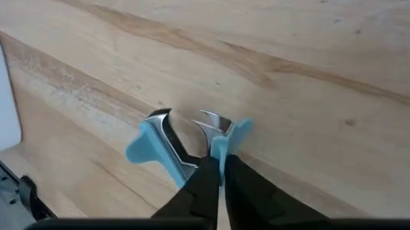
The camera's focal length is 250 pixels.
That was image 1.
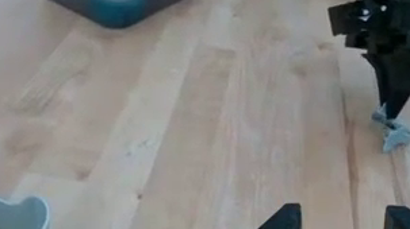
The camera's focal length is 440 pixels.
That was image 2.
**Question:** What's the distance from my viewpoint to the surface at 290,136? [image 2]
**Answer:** Maybe 45.7 cm.

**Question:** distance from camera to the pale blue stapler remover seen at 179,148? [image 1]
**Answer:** The camera is 12.3 cm from the pale blue stapler remover seen at 179,148.

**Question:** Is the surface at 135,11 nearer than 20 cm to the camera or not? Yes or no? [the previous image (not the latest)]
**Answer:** yes

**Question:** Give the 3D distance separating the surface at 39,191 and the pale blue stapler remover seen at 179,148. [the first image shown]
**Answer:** Estimated: 25.5 cm.

